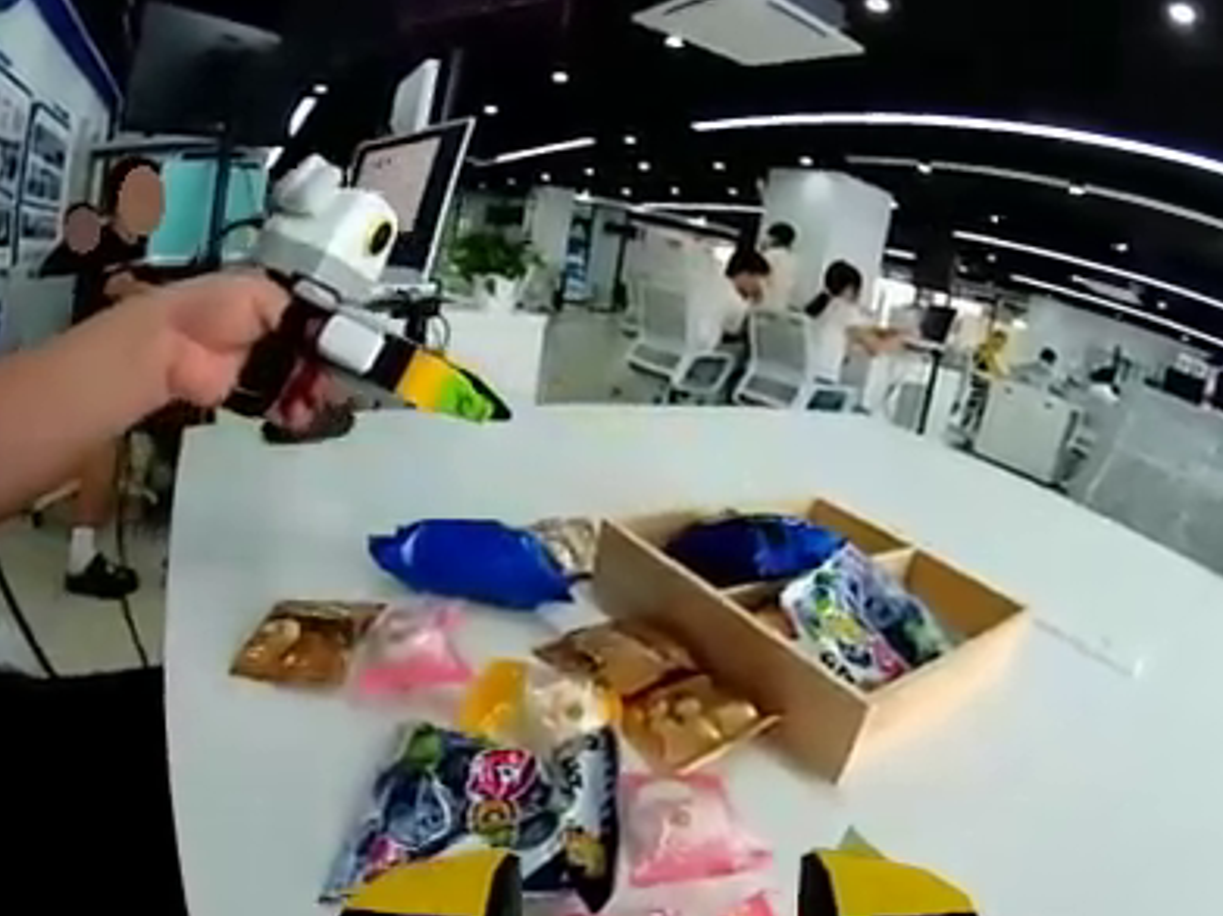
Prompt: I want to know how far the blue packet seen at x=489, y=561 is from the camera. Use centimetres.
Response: The camera is 35.0 centimetres from the blue packet seen at x=489, y=561.

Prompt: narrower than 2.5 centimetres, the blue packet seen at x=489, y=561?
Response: no

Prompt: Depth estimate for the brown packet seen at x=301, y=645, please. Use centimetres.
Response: 28.2 centimetres.

